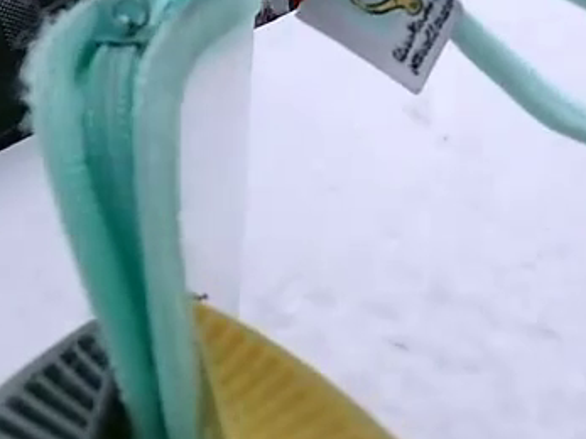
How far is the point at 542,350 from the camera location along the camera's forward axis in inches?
13.49

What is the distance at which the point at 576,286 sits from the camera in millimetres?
371

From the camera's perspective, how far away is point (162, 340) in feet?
0.369

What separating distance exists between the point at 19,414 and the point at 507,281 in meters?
0.307

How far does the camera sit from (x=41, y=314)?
1.223ft

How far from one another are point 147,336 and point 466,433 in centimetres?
23.2

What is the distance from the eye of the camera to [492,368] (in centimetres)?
33.7

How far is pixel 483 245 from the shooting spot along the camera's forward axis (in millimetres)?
396

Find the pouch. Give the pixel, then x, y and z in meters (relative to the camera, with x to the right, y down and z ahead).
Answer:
(154, 260), at (-0.020, 0.006, 0.112)

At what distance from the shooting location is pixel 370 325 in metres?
0.364

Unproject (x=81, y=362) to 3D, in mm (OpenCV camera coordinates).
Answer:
(-31, 21, 112)

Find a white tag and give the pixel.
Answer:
(380, 4)

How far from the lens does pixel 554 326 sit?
0.352 metres

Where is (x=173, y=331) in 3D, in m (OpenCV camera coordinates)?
(-0.018, 0.017, 0.113)
